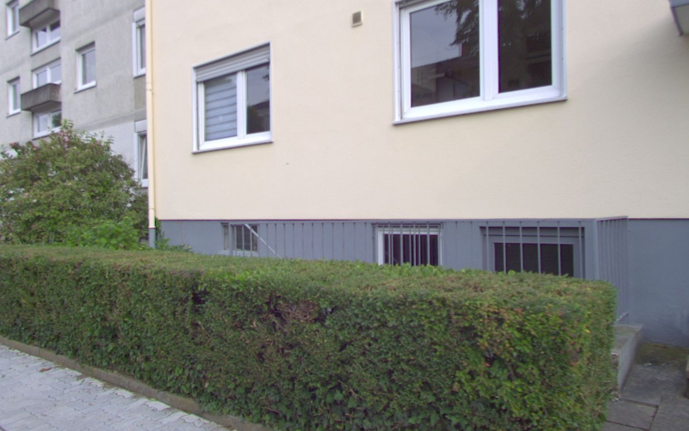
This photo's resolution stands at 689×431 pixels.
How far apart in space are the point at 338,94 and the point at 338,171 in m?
0.93

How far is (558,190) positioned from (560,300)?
3.85 meters

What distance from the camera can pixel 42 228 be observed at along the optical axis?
8.13m

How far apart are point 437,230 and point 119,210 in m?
6.26

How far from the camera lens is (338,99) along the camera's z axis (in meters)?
6.36

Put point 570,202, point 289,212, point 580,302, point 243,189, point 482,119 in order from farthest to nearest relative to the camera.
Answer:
point 580,302, point 243,189, point 289,212, point 482,119, point 570,202

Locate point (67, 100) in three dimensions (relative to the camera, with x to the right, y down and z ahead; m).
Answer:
(-8.33, -3.37, 14.68)

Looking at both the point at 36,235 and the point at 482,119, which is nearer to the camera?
the point at 482,119

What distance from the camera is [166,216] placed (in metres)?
8.47

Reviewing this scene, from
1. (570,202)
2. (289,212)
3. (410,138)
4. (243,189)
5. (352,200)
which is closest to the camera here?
(570,202)

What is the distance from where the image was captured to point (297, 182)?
22.2 feet

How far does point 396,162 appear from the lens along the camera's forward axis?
589 cm

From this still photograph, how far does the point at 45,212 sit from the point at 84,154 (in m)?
1.19

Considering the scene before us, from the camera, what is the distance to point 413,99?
5.93m

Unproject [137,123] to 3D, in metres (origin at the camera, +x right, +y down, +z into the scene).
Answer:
(-5.22, -2.25, 12.47)

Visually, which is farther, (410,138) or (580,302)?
(580,302)

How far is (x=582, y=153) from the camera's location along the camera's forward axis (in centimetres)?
478

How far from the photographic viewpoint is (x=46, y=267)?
15.3 feet

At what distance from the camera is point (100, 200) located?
8.80 metres

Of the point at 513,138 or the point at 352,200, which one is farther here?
the point at 352,200

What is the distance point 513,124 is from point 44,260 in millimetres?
4719

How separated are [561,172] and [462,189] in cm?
95

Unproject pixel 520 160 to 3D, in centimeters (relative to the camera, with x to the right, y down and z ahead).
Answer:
(169, -52, 512)
